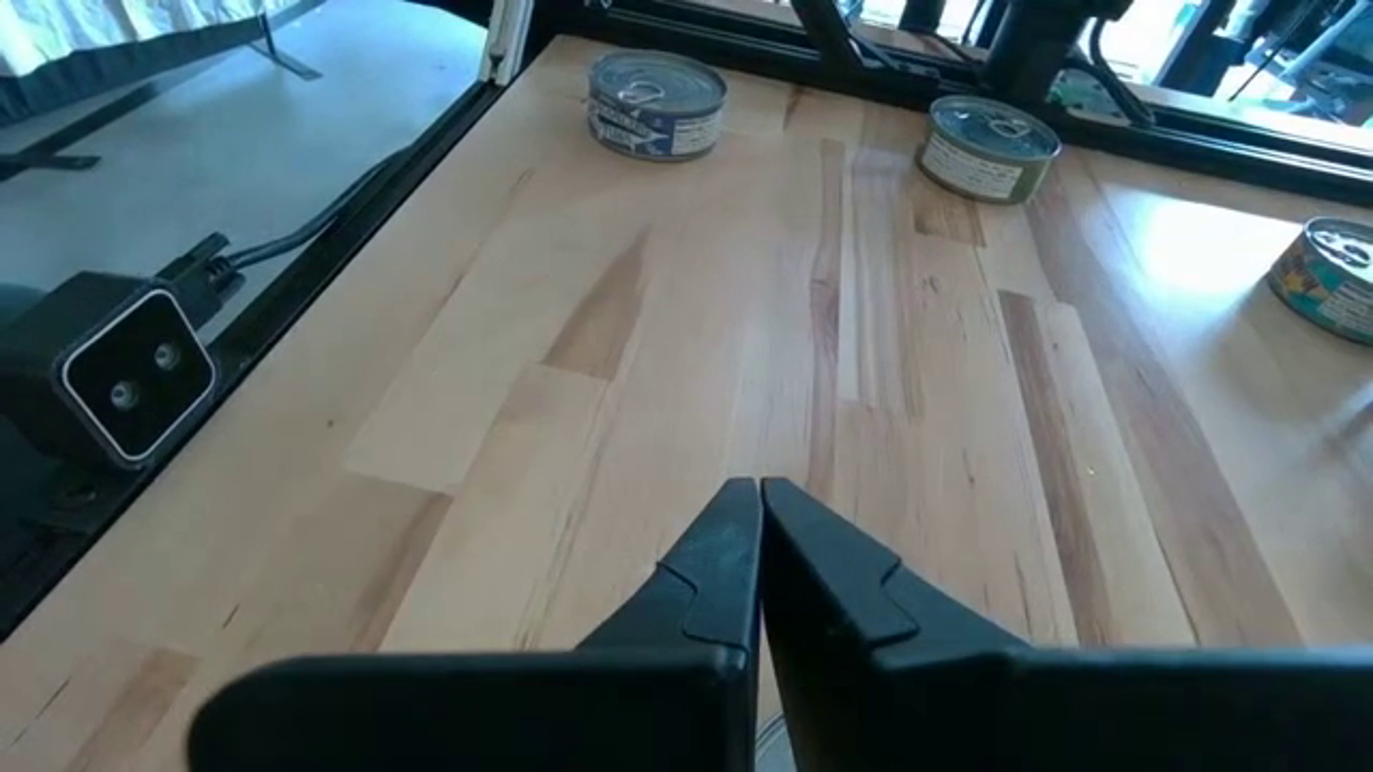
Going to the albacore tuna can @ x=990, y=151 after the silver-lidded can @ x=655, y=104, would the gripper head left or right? right
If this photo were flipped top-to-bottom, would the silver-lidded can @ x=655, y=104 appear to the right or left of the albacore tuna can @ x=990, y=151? left
